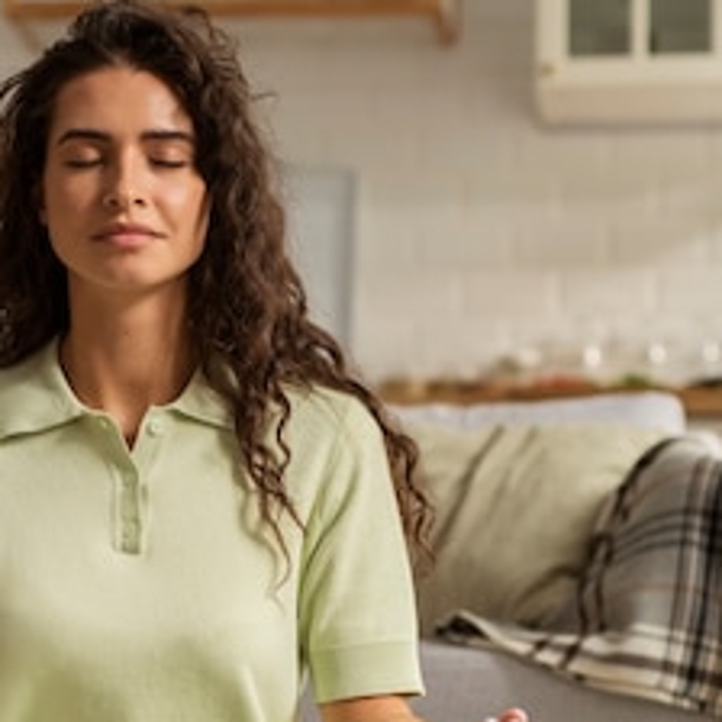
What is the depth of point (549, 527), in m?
3.30
